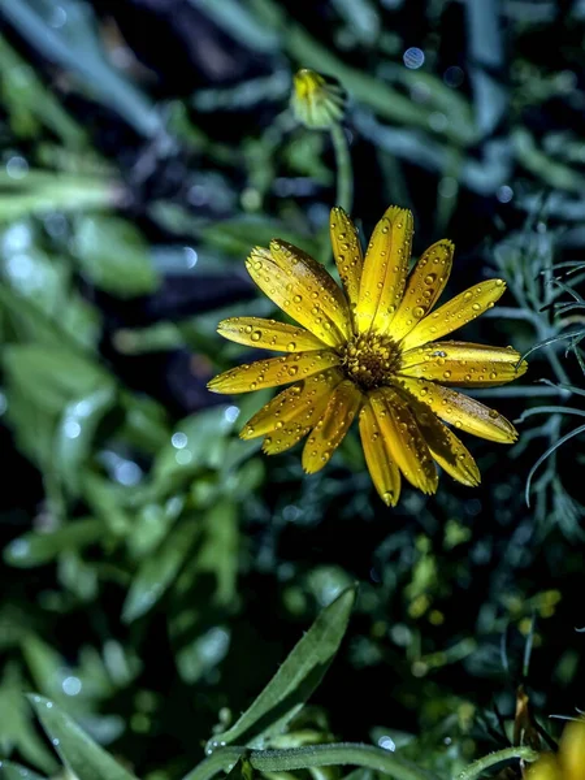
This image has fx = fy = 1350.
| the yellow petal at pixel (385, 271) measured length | 19 mm. |
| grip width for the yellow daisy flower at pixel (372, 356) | 48 mm. |
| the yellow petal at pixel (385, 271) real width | 6 mm. |
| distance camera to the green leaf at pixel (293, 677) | 205 mm. |
